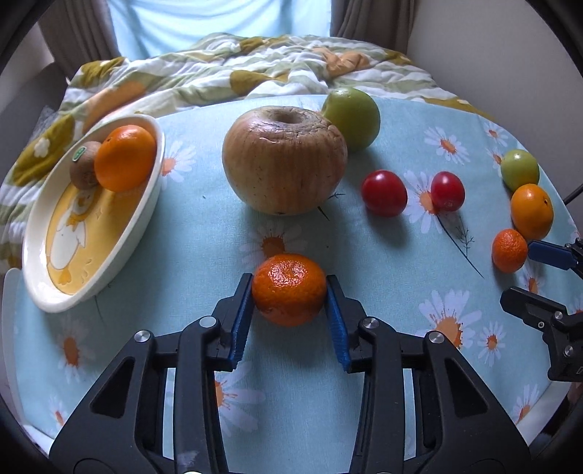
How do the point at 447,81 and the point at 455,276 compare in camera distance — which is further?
the point at 447,81

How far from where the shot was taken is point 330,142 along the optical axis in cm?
10.6

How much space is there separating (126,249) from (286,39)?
103.0cm

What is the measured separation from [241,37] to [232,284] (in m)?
1.181

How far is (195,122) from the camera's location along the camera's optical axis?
0.679 ft

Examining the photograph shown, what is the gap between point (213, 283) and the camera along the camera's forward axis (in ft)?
0.422

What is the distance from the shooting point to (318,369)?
0.342 ft

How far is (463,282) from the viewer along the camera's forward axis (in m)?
0.123

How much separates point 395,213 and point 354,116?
7.5 centimetres

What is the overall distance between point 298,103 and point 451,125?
0.199 metres

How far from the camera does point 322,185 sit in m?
0.113

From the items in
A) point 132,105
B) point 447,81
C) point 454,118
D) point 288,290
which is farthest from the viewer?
point 447,81

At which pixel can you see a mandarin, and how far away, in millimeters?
[288, 288], 97 millimeters

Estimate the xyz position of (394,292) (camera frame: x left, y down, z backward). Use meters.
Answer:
(-0.065, 0.043, -0.124)

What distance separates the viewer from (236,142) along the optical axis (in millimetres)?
107

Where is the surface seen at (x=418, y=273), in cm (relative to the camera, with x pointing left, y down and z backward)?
(-8.6, 3.4, -12.9)

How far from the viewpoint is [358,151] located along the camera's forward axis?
181 millimetres

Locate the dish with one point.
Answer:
(36, 288)

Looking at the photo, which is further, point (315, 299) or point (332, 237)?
point (332, 237)
